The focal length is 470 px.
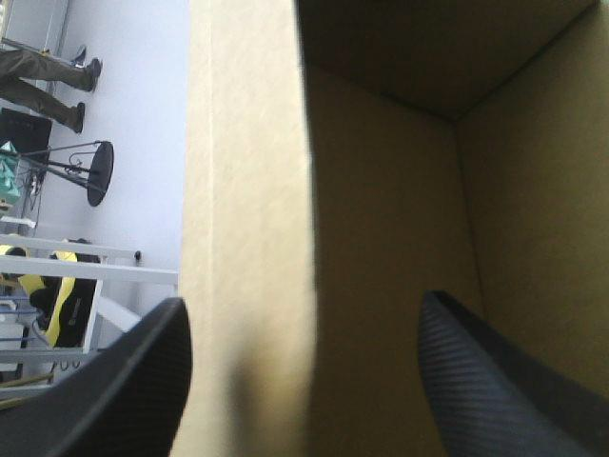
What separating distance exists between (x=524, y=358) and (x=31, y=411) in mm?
81

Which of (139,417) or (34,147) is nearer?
(139,417)

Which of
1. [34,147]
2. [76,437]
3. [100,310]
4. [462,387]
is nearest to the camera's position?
[76,437]

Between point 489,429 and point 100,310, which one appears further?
point 100,310

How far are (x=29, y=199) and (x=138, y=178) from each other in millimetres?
2476

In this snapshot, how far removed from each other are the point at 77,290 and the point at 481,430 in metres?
3.558

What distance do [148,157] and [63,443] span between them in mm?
3216

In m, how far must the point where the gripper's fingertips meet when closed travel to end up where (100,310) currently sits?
3.042

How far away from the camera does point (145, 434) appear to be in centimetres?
8.9

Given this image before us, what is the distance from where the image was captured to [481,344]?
8.9 centimetres

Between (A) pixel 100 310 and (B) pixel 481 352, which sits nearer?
(B) pixel 481 352

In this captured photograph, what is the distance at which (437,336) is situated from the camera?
104 mm

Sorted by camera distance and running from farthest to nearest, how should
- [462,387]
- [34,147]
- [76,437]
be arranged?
[34,147] > [462,387] > [76,437]

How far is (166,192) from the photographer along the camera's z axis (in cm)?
282.9

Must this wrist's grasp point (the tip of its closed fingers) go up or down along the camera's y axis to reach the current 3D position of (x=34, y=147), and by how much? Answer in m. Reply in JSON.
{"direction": "up", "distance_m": 0.638}

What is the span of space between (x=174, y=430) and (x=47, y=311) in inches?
155.05

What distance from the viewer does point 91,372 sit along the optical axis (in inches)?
3.23

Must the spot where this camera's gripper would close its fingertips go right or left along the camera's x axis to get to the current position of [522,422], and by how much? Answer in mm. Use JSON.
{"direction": "right", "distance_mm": 30}

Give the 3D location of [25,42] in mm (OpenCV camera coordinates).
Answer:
(-2969, -1754, 5133)

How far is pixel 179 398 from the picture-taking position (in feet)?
0.357

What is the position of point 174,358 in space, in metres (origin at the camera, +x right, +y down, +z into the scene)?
(-0.028, 0.034, 0.105)

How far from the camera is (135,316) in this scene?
259.4 centimetres

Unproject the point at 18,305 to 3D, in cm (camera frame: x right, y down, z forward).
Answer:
(-220.3, 78.6, 371.9)

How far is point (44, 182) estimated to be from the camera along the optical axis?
16.353 feet

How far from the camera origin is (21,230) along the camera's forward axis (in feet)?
15.782

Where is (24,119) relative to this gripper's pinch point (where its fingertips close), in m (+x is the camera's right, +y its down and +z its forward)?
(-2.920, -0.933, 4.907)
